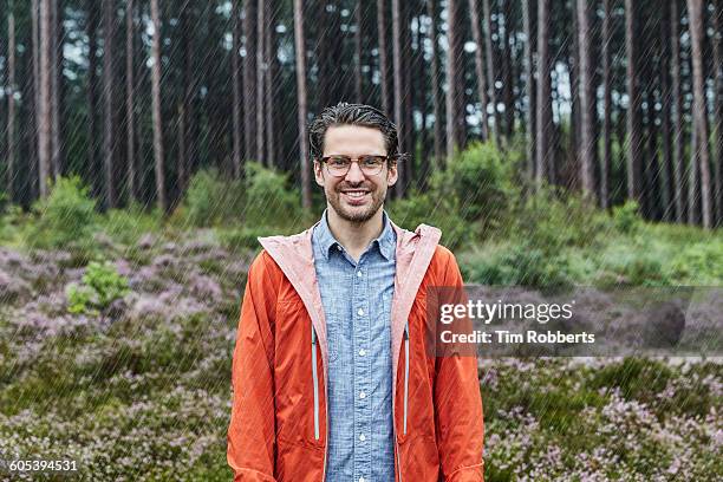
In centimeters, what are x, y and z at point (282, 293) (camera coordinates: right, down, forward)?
(-30, 20, 294)

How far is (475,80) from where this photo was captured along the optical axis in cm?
3019

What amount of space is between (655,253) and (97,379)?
29.5 feet

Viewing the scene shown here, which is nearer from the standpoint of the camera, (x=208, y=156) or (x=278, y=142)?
(x=278, y=142)

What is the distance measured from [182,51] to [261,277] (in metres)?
25.0

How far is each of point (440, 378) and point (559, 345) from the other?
22.3ft

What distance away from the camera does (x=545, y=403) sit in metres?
7.78

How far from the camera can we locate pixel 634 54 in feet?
83.4

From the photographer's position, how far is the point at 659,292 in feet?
36.8

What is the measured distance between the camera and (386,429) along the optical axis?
291 cm

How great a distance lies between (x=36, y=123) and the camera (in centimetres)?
2723

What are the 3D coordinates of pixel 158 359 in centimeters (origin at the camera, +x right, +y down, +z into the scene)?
(-247, 145, 926)

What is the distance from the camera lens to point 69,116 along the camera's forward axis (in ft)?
102

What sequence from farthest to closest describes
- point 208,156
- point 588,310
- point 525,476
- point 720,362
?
point 208,156 > point 588,310 > point 720,362 > point 525,476

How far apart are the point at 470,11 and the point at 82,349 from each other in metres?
16.9

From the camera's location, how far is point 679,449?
267 inches

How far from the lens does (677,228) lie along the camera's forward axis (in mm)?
15727

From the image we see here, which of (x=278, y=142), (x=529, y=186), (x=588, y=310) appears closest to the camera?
(x=588, y=310)

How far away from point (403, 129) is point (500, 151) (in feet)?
24.7

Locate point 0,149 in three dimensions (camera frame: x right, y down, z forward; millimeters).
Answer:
(-14590, -3701, 30734)

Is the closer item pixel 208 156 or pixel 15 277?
pixel 15 277

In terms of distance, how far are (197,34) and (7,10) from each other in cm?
788
